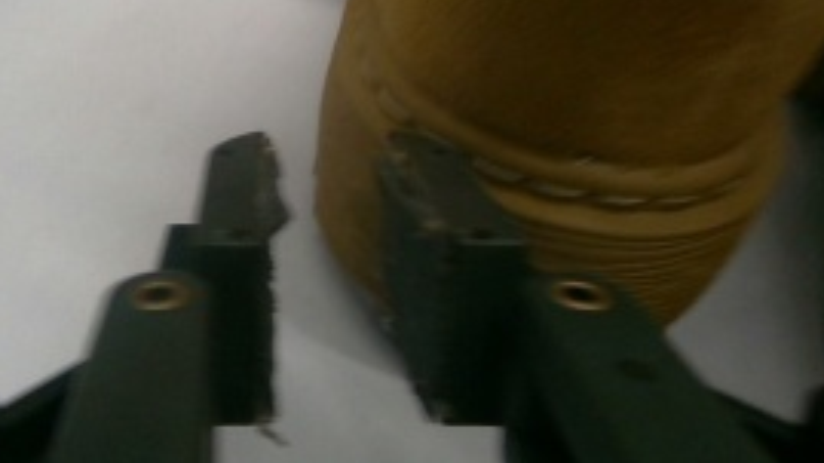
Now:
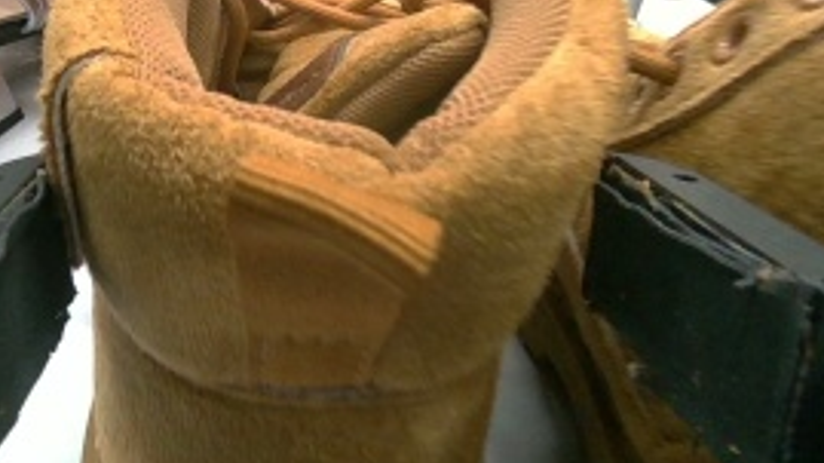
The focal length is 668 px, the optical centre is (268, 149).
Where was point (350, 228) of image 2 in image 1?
out of view
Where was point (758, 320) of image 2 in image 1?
on the gripper
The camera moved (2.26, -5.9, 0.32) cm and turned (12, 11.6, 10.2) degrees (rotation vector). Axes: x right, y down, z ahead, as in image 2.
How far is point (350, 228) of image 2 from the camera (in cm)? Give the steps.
Same point in image 1: out of view, so can't triangulate
Estimated depth ≈ 6.0 cm
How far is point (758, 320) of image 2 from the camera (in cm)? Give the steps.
Same point in image 1: it moves with the camera, so can't triangulate
Estimated depth ≈ 6.3 cm
